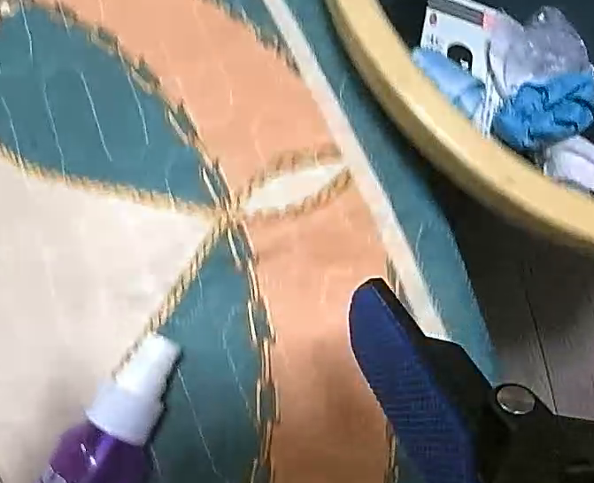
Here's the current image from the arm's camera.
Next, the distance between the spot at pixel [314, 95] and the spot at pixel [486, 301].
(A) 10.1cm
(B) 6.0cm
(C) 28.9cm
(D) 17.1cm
(C)
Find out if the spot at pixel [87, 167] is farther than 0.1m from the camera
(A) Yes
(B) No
(A)
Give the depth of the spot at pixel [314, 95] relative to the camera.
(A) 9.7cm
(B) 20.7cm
(B)
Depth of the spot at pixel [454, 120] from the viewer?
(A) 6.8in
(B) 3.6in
(A)
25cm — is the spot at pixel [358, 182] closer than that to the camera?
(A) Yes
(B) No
(A)
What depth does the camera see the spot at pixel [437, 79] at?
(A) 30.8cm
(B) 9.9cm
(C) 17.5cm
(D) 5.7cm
(A)
